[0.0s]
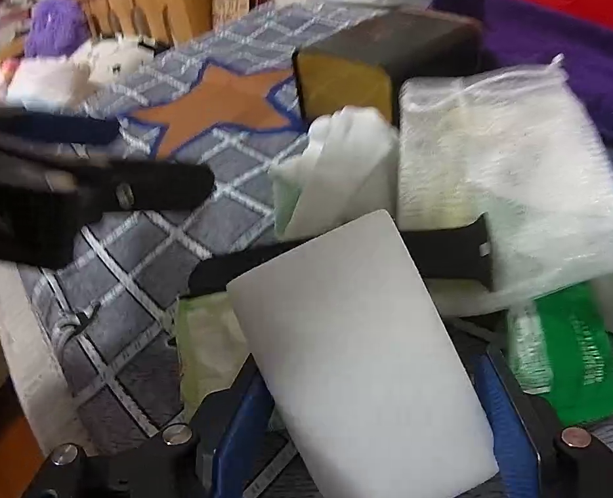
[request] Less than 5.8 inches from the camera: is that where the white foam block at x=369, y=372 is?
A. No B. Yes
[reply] B
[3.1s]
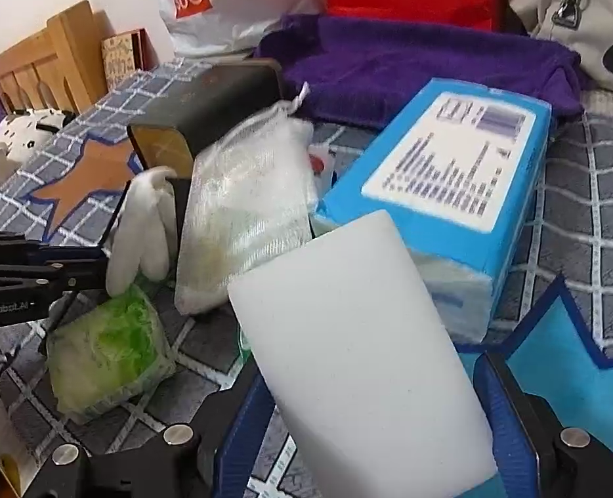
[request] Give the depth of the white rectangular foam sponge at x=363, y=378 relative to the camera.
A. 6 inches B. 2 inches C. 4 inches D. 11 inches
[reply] C
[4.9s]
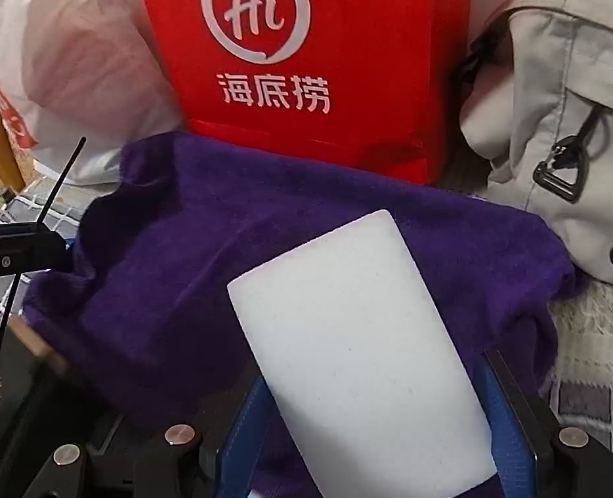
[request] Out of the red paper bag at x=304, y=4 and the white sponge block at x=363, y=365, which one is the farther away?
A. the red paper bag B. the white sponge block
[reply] A
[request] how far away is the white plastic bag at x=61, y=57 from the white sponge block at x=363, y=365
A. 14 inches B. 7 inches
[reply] A
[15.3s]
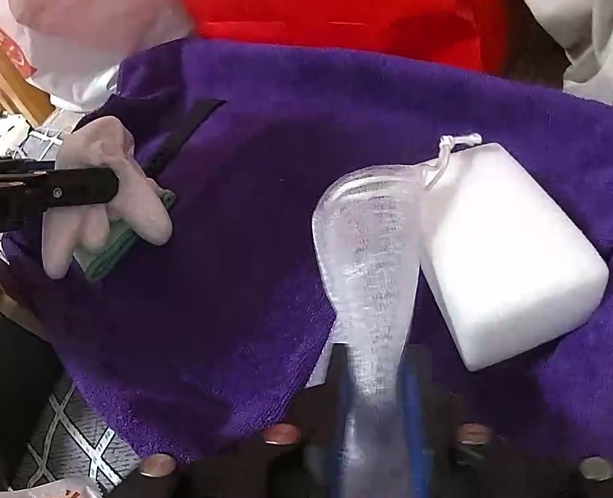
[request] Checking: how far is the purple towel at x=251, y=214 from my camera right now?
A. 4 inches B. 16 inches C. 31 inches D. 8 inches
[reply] D
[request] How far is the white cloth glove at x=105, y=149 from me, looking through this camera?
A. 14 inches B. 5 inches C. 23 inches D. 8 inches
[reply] D
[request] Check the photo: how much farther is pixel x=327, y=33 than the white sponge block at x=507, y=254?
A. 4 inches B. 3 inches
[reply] A
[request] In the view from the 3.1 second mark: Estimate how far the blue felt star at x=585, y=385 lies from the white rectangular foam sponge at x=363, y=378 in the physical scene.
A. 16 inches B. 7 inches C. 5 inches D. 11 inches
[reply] C
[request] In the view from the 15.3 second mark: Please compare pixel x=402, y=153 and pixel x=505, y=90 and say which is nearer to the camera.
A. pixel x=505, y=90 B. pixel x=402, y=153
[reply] A
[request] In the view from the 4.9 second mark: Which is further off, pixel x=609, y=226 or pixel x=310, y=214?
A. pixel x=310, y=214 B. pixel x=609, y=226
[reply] A
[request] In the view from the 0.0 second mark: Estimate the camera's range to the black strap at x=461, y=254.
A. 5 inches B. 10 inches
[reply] A
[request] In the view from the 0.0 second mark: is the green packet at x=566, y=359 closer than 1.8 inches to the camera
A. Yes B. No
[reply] B
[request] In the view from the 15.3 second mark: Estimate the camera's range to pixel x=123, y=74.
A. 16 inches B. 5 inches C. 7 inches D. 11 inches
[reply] D
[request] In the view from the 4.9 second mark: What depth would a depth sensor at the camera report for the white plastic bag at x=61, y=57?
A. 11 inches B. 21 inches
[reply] A
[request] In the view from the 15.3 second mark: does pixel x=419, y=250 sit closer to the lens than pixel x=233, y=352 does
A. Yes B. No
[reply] A
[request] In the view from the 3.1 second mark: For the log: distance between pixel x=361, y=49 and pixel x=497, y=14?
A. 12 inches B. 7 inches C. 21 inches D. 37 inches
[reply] B
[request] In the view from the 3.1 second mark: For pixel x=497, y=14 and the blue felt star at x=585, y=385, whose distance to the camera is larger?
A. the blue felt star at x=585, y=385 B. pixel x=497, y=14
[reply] B
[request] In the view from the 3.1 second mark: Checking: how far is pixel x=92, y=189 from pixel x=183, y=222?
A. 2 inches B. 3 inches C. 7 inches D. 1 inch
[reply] C
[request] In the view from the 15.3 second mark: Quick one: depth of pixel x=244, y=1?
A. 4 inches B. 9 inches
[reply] B
